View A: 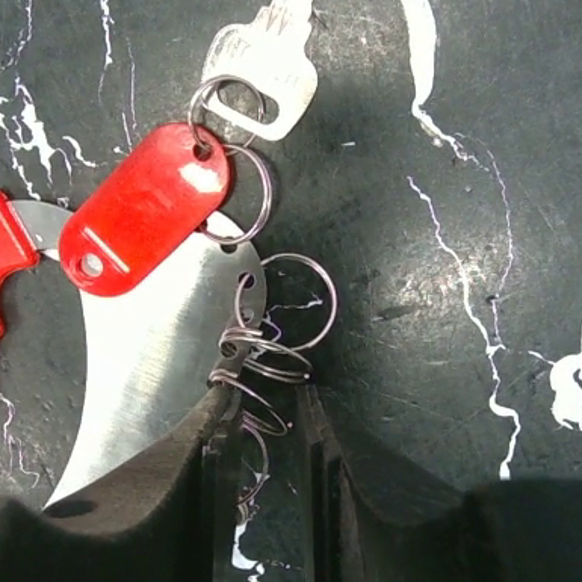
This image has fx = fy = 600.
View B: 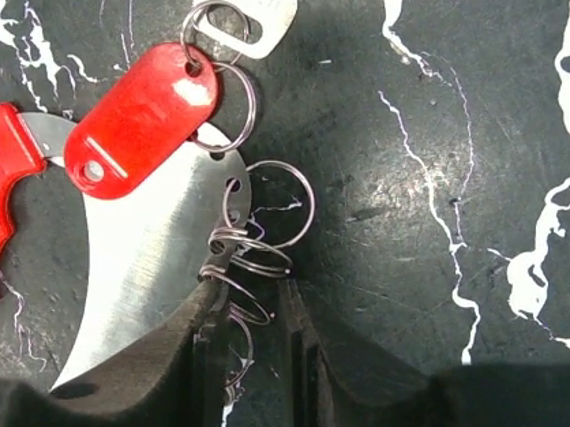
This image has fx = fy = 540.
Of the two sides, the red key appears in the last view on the left.
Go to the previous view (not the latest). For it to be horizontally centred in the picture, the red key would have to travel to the right.
